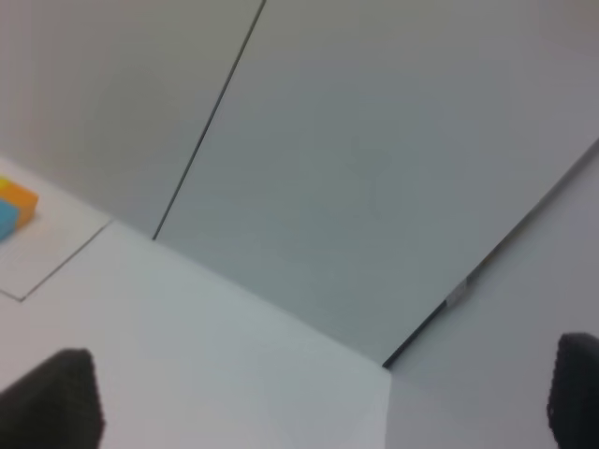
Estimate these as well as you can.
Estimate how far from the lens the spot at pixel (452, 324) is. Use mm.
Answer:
814
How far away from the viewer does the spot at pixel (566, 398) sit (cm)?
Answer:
11.3
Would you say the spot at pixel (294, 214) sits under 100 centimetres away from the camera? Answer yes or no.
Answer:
Yes
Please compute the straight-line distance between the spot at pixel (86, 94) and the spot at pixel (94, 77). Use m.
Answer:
0.031
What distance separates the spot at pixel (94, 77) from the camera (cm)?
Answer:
75.7
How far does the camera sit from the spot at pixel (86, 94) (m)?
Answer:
0.774
